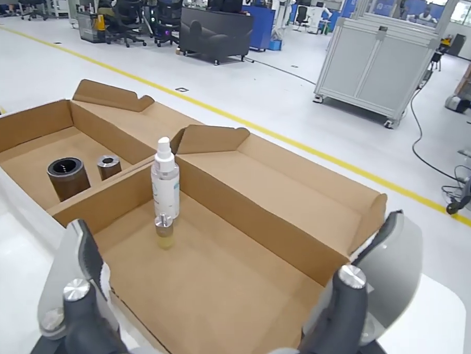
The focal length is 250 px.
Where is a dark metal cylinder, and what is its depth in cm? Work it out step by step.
Pixel: (68, 178)
Endpoints: (52, 184), (84, 168)
Size in the image = √((84 - 52)² + (184 - 168)²) = 36 px
Real size ≈ 5.2 cm
Distance from the camera = focal length × real size / size in the image = 250 × 5.2 / 36 = 36.1 cm
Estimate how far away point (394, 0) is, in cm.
239.5
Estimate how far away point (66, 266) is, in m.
0.093
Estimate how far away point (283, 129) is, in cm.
222.9
